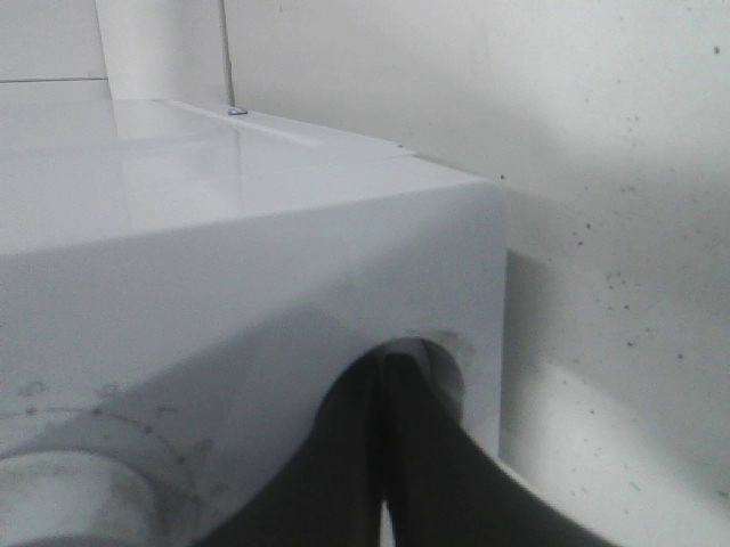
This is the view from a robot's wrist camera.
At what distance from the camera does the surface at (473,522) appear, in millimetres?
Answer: 64mm.
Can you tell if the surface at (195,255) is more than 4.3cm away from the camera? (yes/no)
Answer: Yes.
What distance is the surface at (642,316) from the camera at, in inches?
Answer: 4.5in.
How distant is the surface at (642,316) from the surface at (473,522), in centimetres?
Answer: 6.7cm.
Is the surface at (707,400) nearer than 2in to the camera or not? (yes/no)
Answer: No.
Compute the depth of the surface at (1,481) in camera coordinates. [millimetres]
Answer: 75mm.
